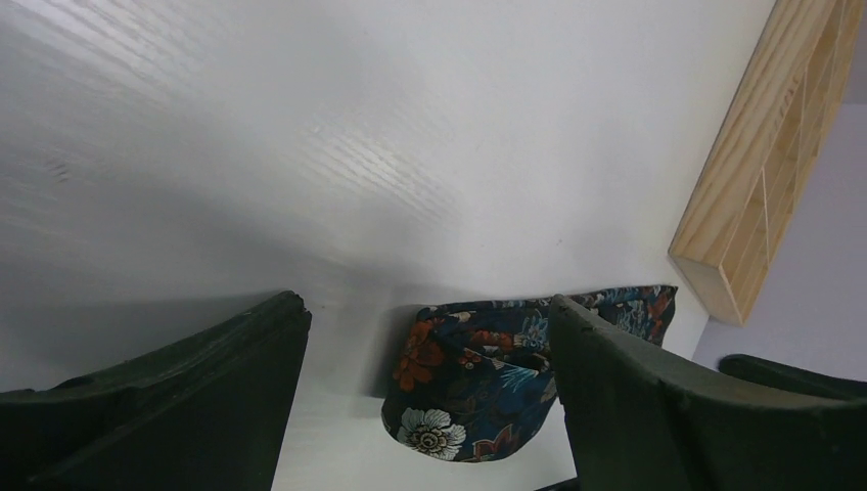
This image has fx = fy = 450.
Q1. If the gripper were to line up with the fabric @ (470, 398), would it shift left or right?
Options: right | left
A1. right

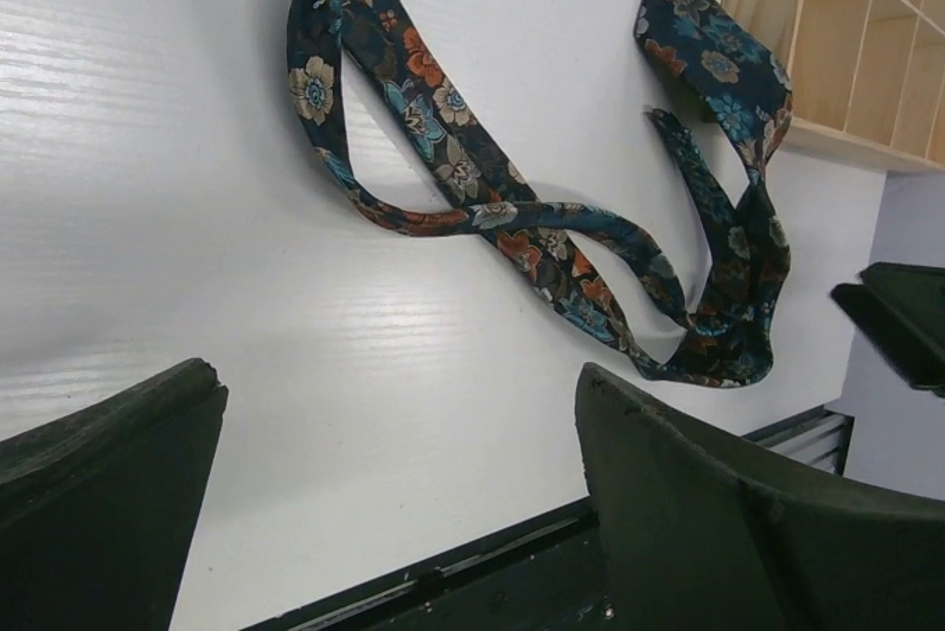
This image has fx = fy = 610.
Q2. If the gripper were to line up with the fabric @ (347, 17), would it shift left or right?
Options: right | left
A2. left

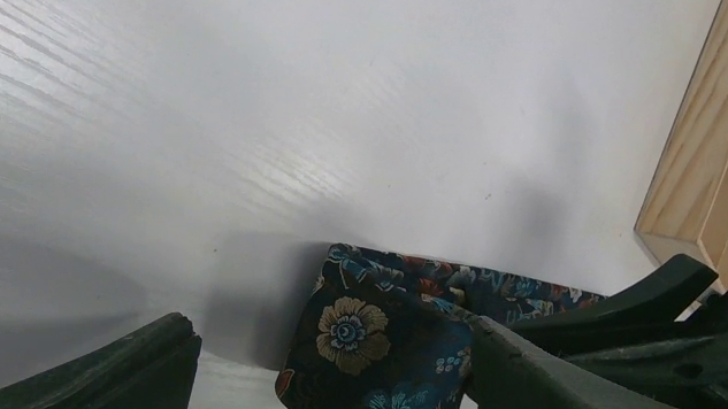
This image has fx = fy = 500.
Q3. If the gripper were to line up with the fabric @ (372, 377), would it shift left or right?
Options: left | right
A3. right

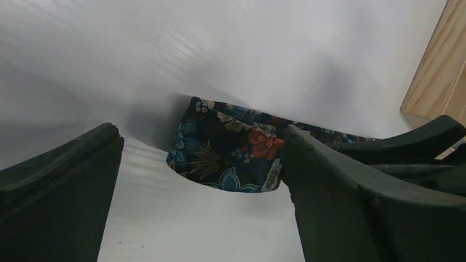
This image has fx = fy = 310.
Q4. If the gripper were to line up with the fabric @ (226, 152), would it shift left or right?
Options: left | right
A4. right

